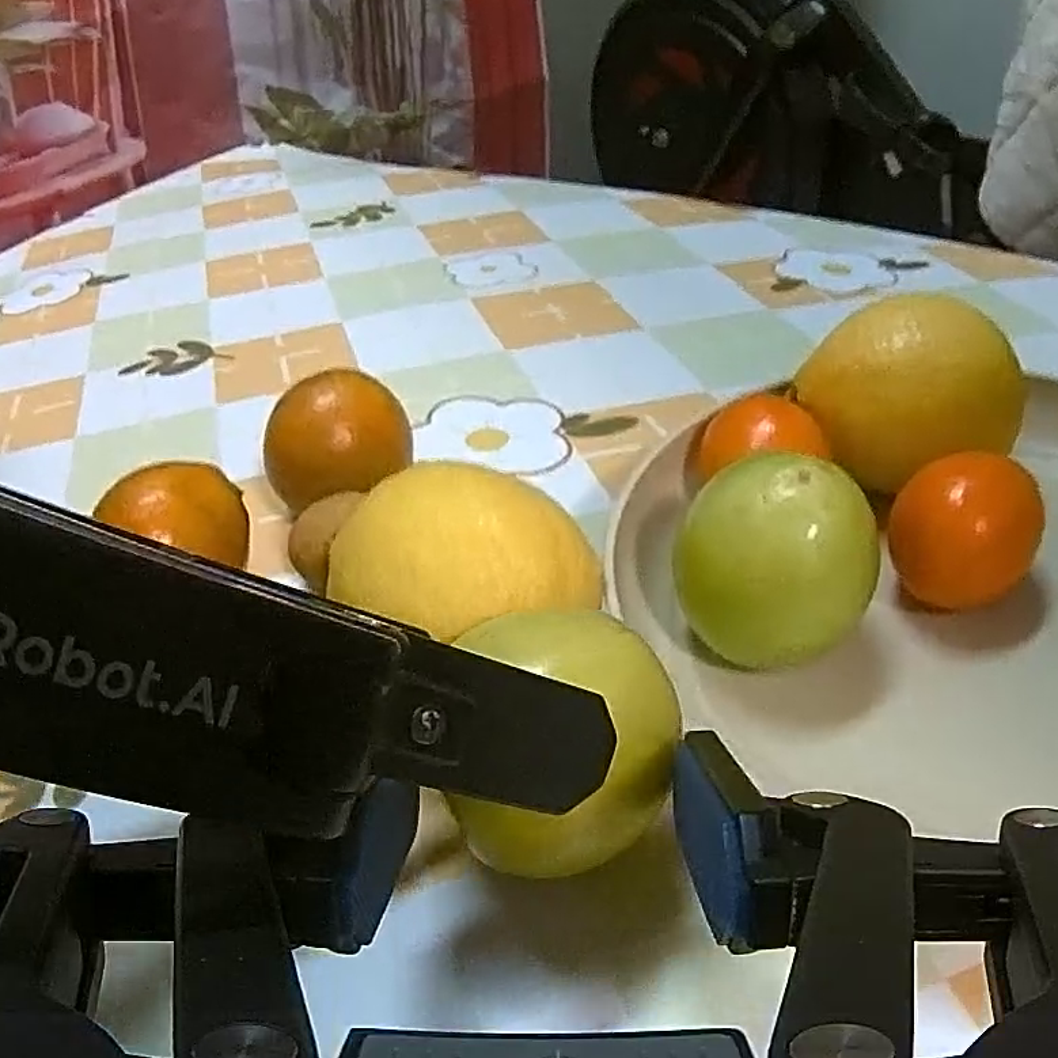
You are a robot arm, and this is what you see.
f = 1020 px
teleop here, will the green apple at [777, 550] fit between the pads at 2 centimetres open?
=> No.
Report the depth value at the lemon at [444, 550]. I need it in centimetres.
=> Around 20.0 centimetres.
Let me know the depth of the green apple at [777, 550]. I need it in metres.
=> Around 0.207 metres.
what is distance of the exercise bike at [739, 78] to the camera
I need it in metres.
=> Around 1.187 metres.
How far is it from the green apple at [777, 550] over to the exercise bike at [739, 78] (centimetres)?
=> Around 114.7 centimetres.
